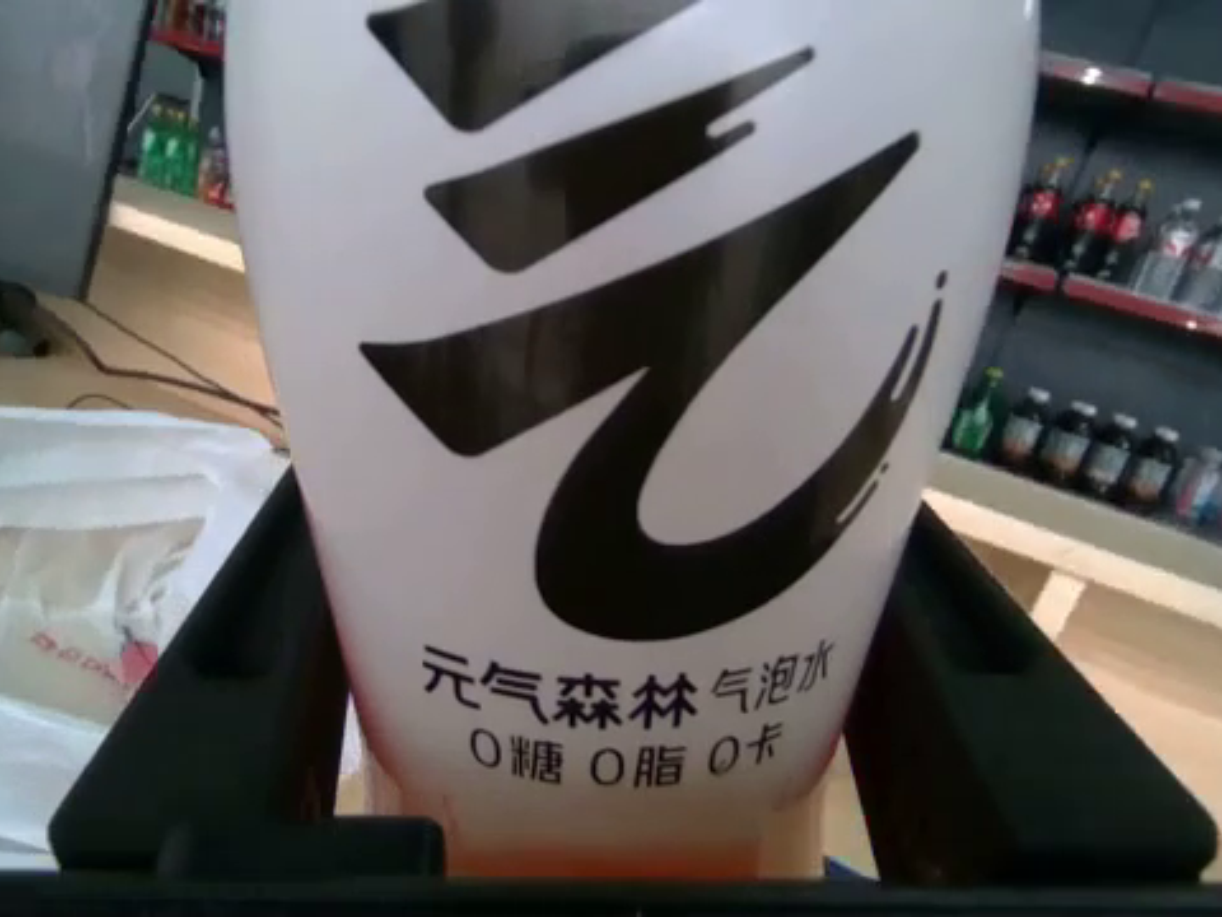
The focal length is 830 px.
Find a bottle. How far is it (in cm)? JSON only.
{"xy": [630, 383], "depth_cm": 5.9}
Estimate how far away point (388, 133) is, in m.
0.055
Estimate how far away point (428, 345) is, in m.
0.060
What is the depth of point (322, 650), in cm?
8.5
